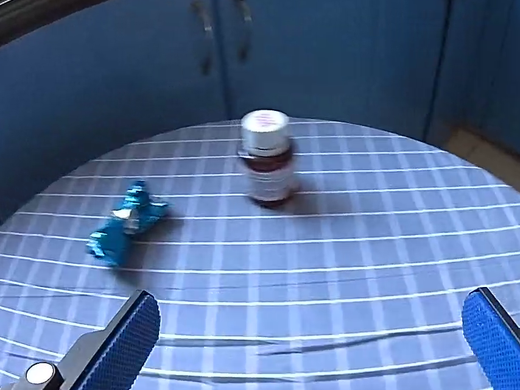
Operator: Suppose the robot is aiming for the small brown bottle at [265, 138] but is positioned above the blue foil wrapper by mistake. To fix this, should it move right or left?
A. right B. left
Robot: A
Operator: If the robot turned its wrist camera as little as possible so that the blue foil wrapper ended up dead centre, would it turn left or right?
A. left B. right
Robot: A
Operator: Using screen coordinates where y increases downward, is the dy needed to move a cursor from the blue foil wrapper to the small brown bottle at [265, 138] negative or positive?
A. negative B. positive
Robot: A
